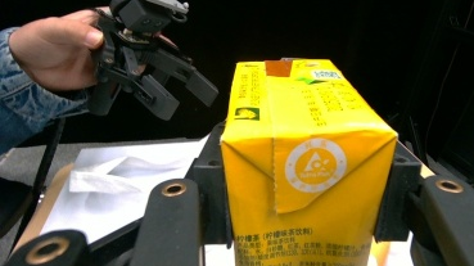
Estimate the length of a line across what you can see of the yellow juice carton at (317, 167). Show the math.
Real size ≈ 4.1 cm
Edge pixels: (225, 167), (389, 167)
Size in the image = 389 − 225 = 164 px
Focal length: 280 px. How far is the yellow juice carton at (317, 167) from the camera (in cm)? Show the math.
Depth = focal length × real size / size in the image = 280 × 4.1 / 164 = 7.0 cm
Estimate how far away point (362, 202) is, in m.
0.074
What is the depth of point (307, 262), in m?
0.083
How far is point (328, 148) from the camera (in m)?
0.067
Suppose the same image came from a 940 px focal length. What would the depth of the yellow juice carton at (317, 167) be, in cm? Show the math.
Depth = focal length × real size / size in the image = 940 × 4.1 / 164 = 23.5 cm
